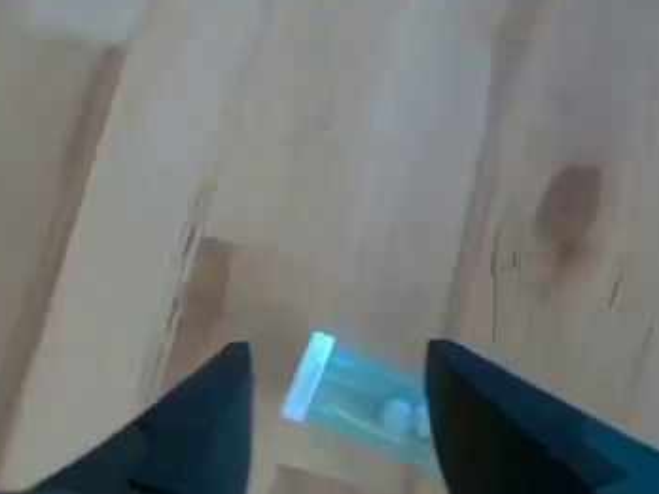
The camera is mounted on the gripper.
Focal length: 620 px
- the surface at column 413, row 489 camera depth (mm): 188
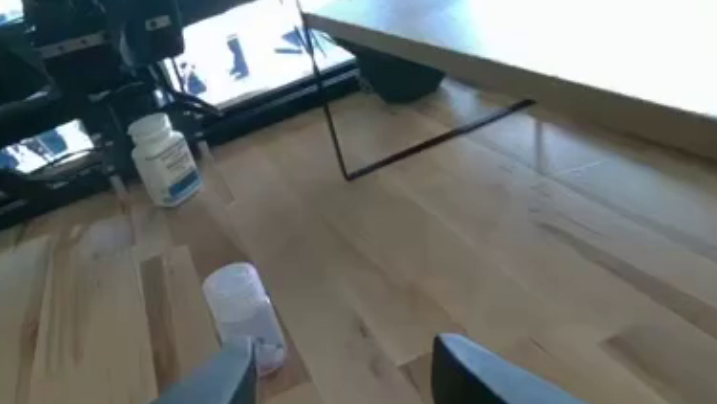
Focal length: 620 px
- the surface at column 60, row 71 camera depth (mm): 489
